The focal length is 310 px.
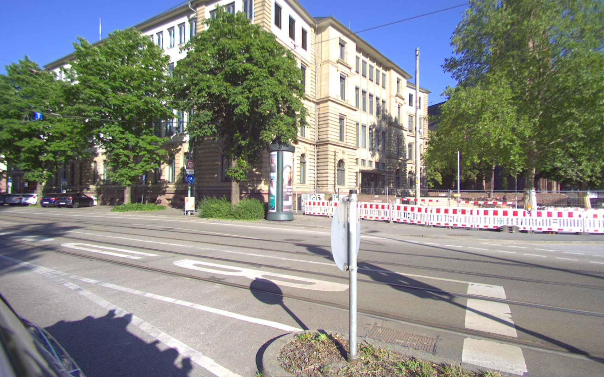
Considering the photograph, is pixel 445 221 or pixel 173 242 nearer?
pixel 173 242

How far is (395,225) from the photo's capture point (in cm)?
1748

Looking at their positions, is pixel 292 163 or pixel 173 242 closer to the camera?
pixel 173 242

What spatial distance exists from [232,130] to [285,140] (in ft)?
11.8

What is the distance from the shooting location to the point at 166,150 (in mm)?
32237

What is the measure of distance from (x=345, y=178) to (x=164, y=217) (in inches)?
795

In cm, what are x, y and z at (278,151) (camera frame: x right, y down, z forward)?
(-110, -204, 1818)

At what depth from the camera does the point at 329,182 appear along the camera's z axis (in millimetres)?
32669

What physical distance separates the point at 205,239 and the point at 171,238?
135 centimetres

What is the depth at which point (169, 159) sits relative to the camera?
32.7 m

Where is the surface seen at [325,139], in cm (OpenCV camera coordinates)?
(291, -489, 3275)

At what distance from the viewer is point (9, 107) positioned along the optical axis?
31.7 m

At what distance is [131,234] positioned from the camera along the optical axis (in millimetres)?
11912

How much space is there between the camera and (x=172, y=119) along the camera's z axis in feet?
93.6

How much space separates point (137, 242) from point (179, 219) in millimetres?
11050

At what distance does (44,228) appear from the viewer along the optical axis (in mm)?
13840

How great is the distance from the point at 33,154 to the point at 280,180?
29.3m

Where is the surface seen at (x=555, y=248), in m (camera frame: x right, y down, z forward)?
(8.18, 1.86, 9.93)

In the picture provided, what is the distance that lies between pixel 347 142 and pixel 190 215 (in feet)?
64.8

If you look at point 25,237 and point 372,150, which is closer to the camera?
point 25,237

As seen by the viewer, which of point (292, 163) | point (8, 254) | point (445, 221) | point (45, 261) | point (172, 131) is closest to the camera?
point (45, 261)

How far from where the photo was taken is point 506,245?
10.4 m

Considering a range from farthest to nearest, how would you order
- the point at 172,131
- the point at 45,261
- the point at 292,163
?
the point at 172,131 > the point at 292,163 > the point at 45,261
